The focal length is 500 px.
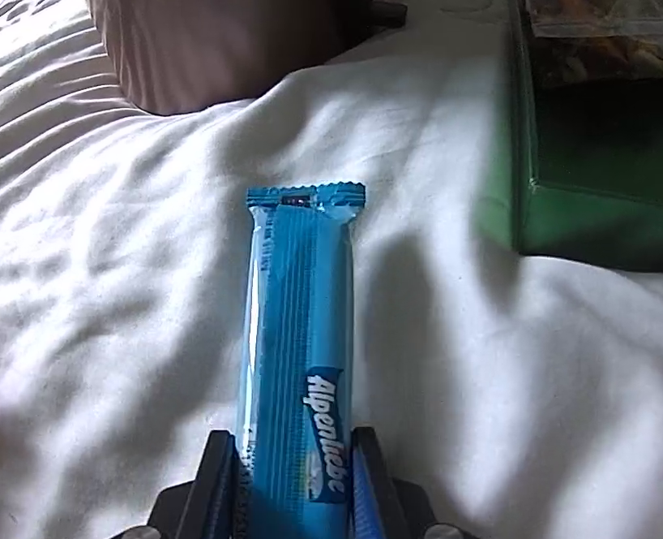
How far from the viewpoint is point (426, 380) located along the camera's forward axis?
0.418ft

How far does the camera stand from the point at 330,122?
186 millimetres

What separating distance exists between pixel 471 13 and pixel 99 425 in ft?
0.825

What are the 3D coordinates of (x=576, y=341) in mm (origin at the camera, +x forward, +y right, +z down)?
(121, 66, 18)

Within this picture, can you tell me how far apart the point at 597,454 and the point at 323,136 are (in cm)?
14.0

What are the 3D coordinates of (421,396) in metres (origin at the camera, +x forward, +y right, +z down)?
(0.125, 0.024, 0.033)

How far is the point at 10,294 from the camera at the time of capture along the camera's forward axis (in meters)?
0.169

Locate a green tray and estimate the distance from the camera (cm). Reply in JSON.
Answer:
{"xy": [548, 209], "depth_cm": 12.9}

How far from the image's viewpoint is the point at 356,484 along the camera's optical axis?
0.321 ft

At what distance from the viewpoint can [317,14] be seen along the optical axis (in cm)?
21.2

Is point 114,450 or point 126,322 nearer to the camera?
point 114,450

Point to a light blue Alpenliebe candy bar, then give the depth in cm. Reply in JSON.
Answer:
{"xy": [293, 420], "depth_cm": 10.6}

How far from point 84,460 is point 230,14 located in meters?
0.186

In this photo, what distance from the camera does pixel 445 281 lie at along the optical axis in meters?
0.141

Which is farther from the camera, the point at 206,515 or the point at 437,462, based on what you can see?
the point at 437,462

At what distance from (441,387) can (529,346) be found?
26 millimetres

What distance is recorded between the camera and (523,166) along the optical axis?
13.8 cm

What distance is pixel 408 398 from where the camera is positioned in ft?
0.413

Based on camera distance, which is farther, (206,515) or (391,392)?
(391,392)
